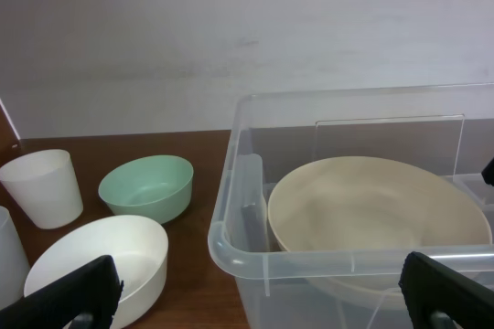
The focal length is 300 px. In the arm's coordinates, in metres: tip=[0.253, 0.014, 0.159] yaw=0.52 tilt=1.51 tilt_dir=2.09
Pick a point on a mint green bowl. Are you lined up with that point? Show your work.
Mint green bowl: pixel (145, 188)
Spot straight below the gripper: below the image
Offset right in the image ≈ -0.180 m
Offset up in the image ≈ 0.292 m
Image right, in the arm's axes = (cos(yaw), sin(yaw)) = (cos(0.52), sin(0.52)) = (0.868, 0.497)
Image up, in the arm's axes = (-sin(yaw), cos(yaw)) = (-0.497, 0.868)
Move = offset right × image right + offset up × image up = -0.180 × (0.868, 0.497) + 0.292 × (-0.497, 0.868) = (-0.301, 0.164) m
New position = tip + move = (0.253, 0.014) + (-0.301, 0.164) = (-0.048, 0.178) m
Length of the move = √((-0.301)² + 0.164²) = 0.343 m
Lined up (within 0.02 m)? 0.343 ≥ 0.02, so no
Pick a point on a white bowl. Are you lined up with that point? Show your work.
White bowl: pixel (125, 237)
Spot straight below the gripper: below the image
Offset right in the image ≈ -0.154 m
Offset up in the image ≈ 0.170 m
Image right, in the arm's axes = (cos(yaw), sin(yaw)) = (cos(0.52), sin(0.52)) = (0.868, 0.497)
Image up, in the arm's axes = (-sin(yaw), cos(yaw)) = (-0.497, 0.868)
Move = offset right × image right + offset up × image up = -0.154 × (0.868, 0.497) + 0.170 × (-0.497, 0.868) = (-0.218, 0.071) m
New position = tip + move = (0.253, 0.014) + (-0.218, 0.071) = (0.035, 0.085) m
Length of the move = √((-0.218)² + 0.071²) = 0.229 m
Lined up (within 0.02 m)? 0.229 ≥ 0.02, so no
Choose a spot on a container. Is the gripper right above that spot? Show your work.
Container: pixel (295, 128)
Spot straight below the gripper: below the image
Offset right in the image ≈ 0.037 m
Offset up in the image ≈ 0.283 m
Image right, in the arm's axes = (cos(yaw), sin(yaw)) = (cos(0.52), sin(0.52)) = (0.868, 0.497)
Image up, in the arm's axes = (-sin(yaw), cos(yaw)) = (-0.497, 0.868)
Move = offset right × image right + offset up × image up = 0.037 × (0.868, 0.497) + 0.283 × (-0.497, 0.868) = (-0.109, 0.264) m
New position = tip + move = (0.253, 0.014) + (-0.109, 0.264) = (0.144, 0.278) m
Length of the move = √((-0.109)² + 0.264²) = 0.286 m
Lined up (within 0.02 m)? 0.286 ≥ 0.02, so no
